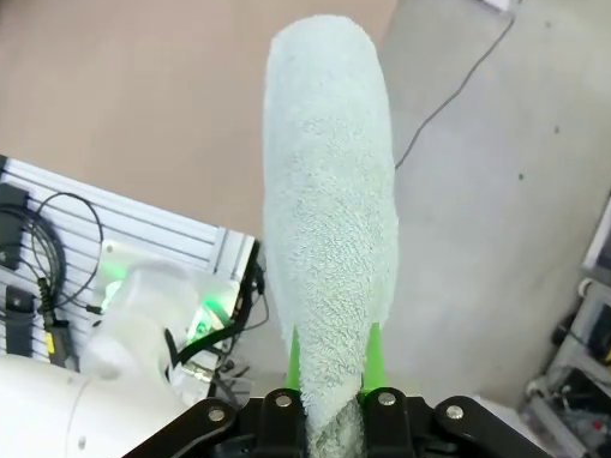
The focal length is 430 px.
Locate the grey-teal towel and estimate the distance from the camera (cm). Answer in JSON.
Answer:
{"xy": [327, 199], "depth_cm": 15.2}

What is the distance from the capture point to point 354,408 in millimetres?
118

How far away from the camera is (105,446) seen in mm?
328

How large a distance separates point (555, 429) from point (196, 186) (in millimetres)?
1650

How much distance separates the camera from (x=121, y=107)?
0.498 m

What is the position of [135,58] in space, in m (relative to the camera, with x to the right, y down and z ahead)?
(-0.212, -0.211, 0.484)

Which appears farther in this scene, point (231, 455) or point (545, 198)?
point (545, 198)

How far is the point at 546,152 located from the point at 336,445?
1667 mm

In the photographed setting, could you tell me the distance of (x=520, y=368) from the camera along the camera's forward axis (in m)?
1.681

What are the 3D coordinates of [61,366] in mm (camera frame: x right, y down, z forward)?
(-445, 246, 681)

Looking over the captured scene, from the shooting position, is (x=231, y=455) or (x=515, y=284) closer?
(x=231, y=455)

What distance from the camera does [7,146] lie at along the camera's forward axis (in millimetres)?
496

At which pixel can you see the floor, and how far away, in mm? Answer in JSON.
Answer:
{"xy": [517, 178], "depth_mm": 1483}

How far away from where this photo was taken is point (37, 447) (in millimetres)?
313

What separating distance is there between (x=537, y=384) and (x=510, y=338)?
29.8 cm

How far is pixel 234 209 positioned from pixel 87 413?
29.7cm

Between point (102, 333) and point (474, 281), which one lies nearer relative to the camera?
point (102, 333)

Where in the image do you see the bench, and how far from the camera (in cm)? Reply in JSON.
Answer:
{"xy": [184, 44], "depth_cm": 48.5}

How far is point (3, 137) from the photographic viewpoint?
19.40 inches

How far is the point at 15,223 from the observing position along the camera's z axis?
2.126ft
